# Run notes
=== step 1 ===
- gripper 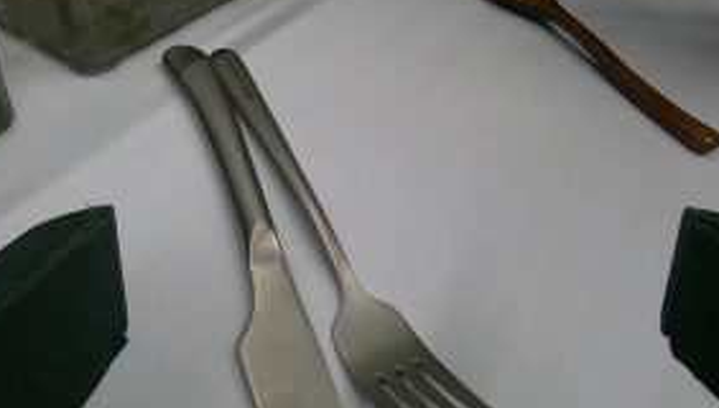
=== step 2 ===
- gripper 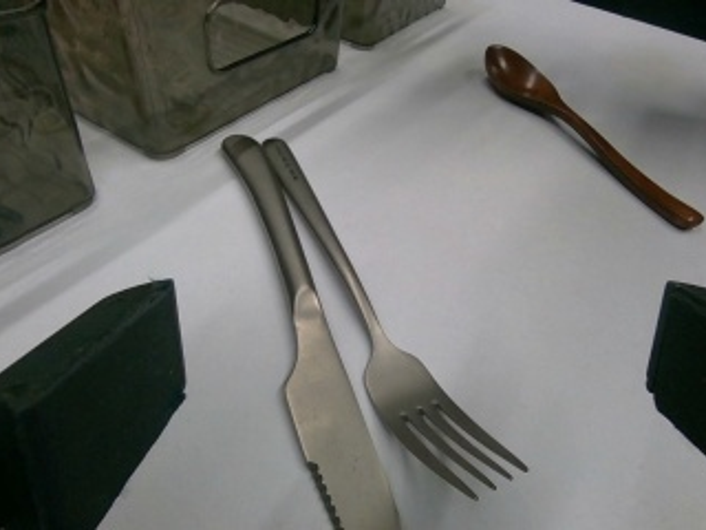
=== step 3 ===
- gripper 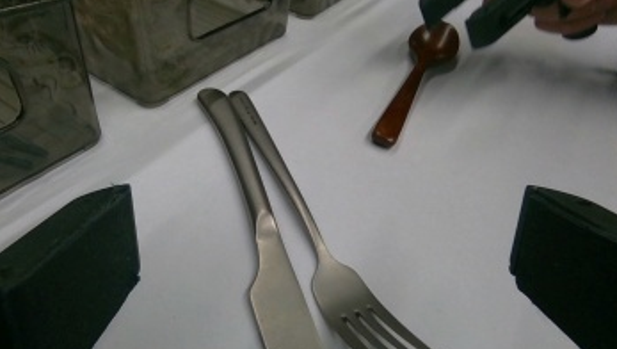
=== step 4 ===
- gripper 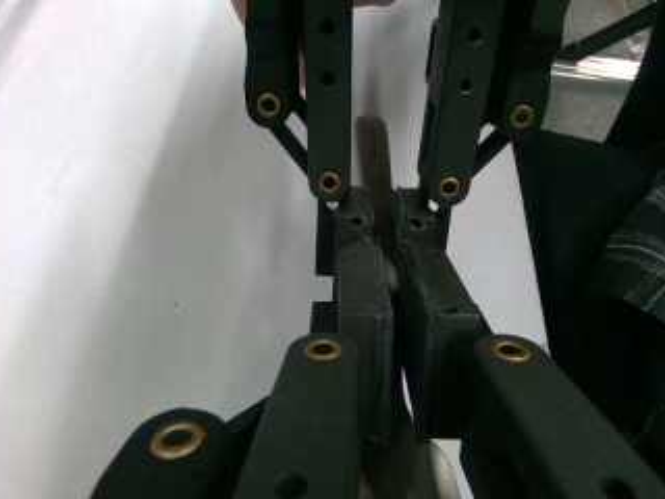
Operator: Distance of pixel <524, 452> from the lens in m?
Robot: about 0.051 m
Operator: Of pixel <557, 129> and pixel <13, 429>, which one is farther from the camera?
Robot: pixel <557, 129>
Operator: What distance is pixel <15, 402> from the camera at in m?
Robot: about 0.141 m
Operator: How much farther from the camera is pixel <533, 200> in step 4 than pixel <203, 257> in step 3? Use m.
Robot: 0.125 m
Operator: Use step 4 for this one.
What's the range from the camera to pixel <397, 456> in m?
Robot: about 0.079 m
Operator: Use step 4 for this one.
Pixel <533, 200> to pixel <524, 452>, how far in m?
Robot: about 0.269 m
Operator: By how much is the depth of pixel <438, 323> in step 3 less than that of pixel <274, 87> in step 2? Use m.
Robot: 0.107 m
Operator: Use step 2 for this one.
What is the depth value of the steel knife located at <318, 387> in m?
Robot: about 0.158 m
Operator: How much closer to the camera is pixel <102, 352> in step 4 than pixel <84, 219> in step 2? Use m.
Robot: 0.049 m
